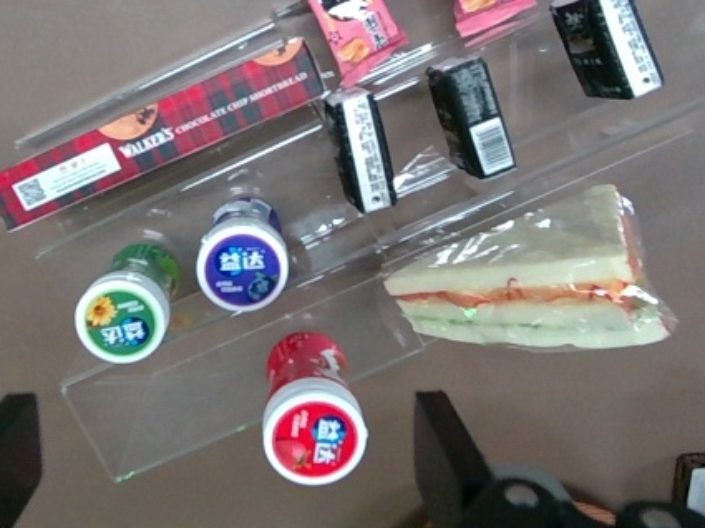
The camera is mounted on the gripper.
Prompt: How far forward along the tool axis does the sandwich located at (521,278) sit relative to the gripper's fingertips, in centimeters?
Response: That'd be 17.9 cm.

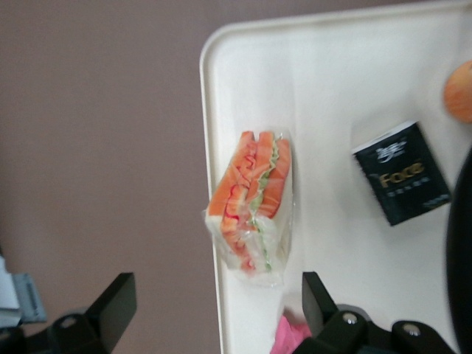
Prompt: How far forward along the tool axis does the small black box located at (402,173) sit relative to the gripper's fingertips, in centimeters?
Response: That'd be 7.8 cm.

